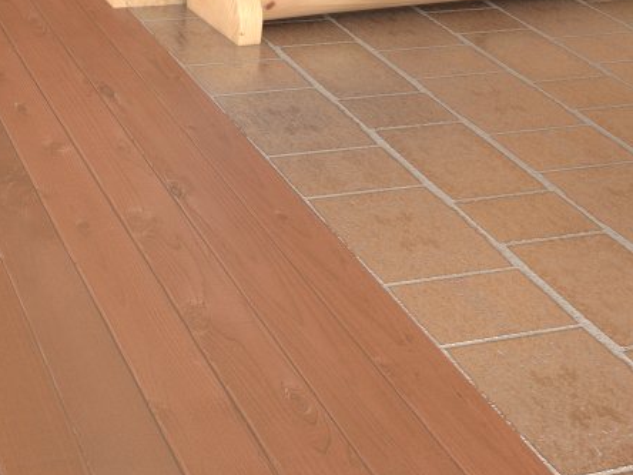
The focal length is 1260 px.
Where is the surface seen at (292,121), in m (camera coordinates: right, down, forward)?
(-0.08, -0.40, 4.37)

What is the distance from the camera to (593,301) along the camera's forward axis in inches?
138

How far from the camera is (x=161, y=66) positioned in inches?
185

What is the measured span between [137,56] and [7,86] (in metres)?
0.58

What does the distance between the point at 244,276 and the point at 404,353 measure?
1.65ft

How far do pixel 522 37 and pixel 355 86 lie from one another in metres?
1.01

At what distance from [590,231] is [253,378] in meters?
1.33

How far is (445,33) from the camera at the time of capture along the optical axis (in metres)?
5.34

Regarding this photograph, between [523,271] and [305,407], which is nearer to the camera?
[305,407]

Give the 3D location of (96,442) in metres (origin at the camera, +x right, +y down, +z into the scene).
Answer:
(-0.48, 0.44, 2.73)

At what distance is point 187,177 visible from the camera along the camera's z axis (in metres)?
3.91

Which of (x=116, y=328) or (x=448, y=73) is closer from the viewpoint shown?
(x=116, y=328)

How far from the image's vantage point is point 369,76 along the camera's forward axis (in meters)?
4.82

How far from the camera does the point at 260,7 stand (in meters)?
4.96

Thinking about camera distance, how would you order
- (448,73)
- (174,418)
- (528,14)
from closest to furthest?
(174,418) < (448,73) < (528,14)

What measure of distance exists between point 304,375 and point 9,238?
97cm

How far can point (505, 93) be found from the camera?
4.79m

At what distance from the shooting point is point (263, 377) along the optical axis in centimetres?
302

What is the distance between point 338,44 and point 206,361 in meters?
2.34

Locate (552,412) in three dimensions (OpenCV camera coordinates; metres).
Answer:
(0.53, 0.40, 3.03)

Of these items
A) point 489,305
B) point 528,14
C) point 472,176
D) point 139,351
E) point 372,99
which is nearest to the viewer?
point 139,351

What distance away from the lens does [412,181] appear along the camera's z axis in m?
4.04

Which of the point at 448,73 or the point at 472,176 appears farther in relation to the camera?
the point at 448,73
